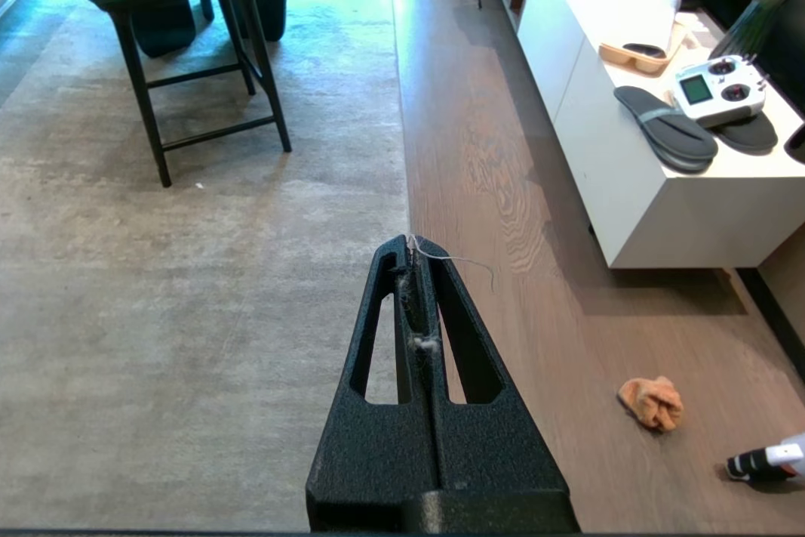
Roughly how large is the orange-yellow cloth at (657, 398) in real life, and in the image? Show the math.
Physical size ~ 10.1 cm
Edge pixels: (636, 417), (673, 385)
Apparent size = sqrt((673 - 636)**2 + (417 - 385)**2) = 49 px
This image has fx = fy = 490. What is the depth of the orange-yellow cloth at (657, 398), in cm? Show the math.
Depth = focal length * physical size / apparent size = 490 * 10.1 / 49 = 101.0 cm
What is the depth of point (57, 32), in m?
2.07
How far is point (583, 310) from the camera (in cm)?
126.3
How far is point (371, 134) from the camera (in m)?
1.68
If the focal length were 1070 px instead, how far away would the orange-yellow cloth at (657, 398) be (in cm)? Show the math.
Depth = focal length * physical size / apparent size = 1070 * 10.1 / 49 = 220.6 cm
